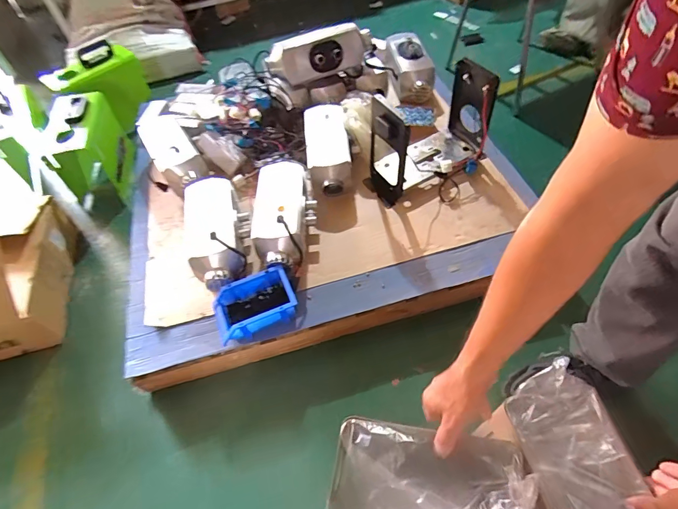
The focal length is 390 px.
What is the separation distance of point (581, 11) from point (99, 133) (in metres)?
1.873

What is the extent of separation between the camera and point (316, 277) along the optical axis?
959mm

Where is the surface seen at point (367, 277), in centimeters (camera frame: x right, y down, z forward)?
(6.9, 5.7, 95.2)

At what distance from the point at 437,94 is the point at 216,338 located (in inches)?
40.49

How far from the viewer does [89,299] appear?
1079 millimetres

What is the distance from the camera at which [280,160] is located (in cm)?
110.7

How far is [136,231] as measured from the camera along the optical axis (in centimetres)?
108.5

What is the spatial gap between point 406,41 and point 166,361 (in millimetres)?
1256

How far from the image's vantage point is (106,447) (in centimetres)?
86.4

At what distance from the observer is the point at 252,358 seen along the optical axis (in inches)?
36.43

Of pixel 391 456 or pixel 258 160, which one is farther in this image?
pixel 258 160

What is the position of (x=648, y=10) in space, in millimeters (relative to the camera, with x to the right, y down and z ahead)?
(190, -150, 239)

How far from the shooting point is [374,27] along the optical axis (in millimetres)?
1911

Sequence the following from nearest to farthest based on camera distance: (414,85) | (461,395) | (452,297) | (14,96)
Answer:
(461,395)
(452,297)
(414,85)
(14,96)

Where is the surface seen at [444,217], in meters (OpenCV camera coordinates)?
(0.282, -0.098, 1.040)

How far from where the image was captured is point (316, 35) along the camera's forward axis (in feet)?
3.811

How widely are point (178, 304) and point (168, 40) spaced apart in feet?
4.084

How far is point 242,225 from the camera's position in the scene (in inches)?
38.64

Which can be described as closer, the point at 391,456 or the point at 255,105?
the point at 391,456

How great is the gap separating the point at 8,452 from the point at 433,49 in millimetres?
2040

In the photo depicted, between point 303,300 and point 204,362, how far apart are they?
0.864 feet

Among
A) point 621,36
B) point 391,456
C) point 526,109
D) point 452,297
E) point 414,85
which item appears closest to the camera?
point 621,36
